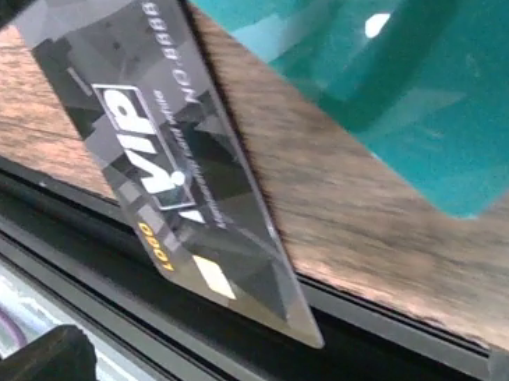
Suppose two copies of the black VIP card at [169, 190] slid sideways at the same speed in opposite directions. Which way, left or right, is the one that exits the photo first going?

left

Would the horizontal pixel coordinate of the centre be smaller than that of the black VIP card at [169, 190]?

no

